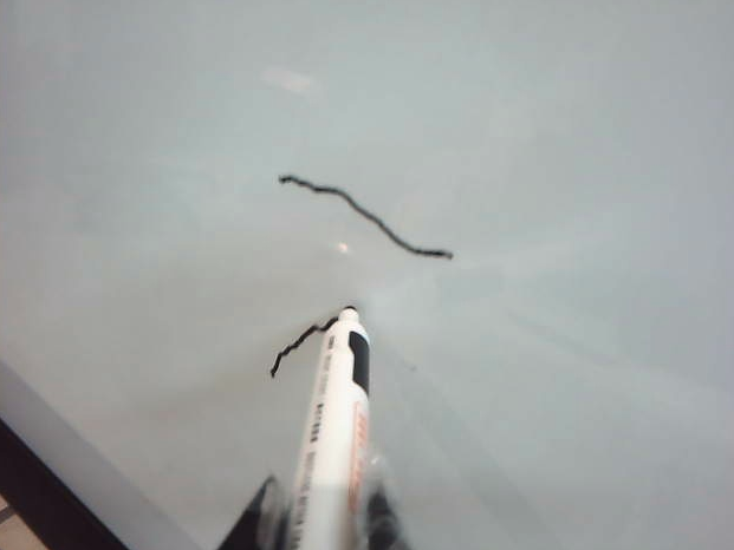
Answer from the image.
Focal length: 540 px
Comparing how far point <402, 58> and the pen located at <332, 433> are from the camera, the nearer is the pen located at <332, 433>.
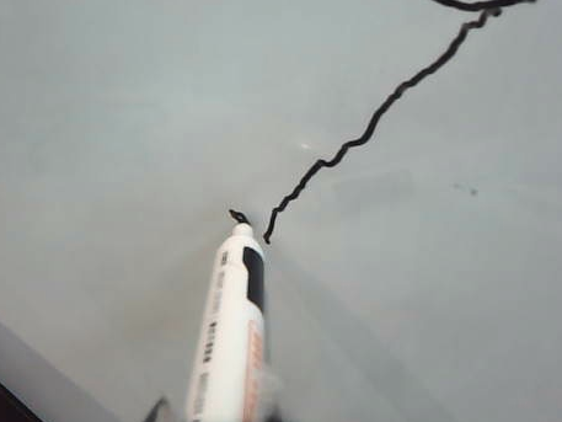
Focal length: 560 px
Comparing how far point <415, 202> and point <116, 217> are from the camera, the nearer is point <415, 202>.
